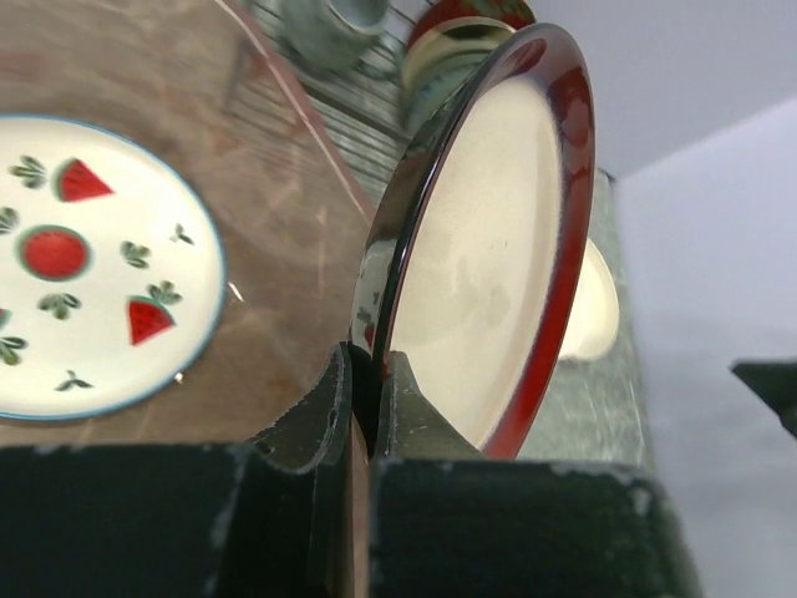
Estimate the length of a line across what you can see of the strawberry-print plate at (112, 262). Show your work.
Real size ≈ 20.2 cm
Edges: (112, 133), (112, 409)
Size in the image = 409 - 133 = 276 px
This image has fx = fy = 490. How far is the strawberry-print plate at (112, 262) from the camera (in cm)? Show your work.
Depth = focal length × real size / size in the image = 490 × 20.2 / 276 = 35.9 cm
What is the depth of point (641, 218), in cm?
89.3
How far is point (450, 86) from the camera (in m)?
0.511
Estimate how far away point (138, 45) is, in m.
0.410
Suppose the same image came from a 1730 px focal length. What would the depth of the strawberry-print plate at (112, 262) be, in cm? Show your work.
Depth = focal length × real size / size in the image = 1730 × 20.2 / 276 = 126.6 cm
